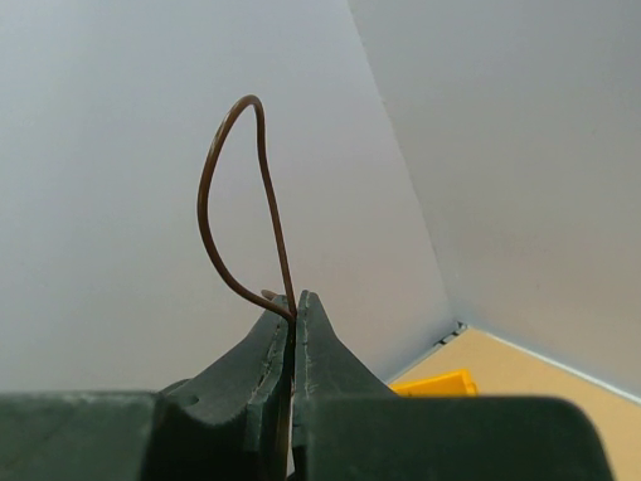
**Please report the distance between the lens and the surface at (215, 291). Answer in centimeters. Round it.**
72

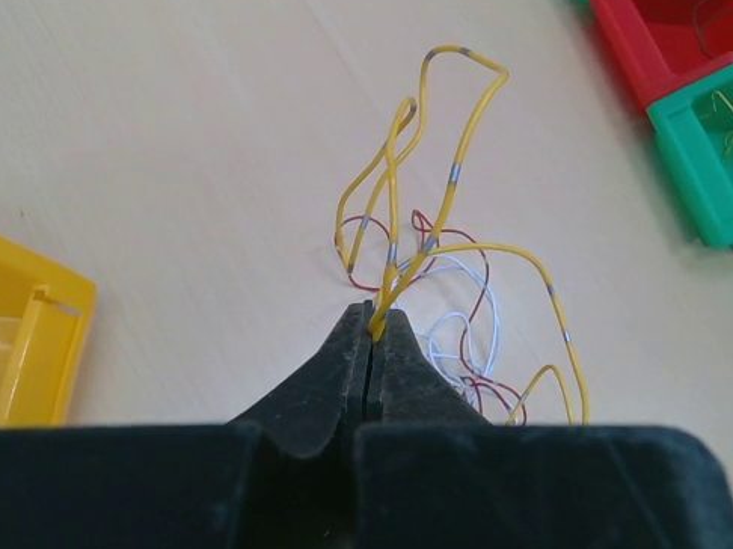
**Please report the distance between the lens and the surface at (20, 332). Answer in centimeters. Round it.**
23

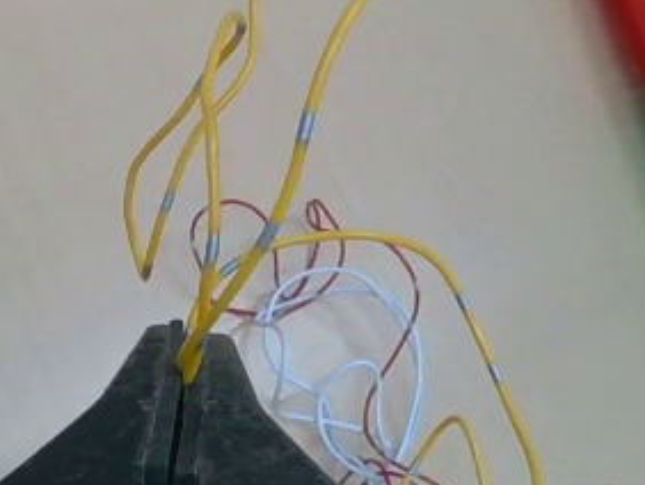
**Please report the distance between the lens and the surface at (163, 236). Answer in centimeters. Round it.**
32

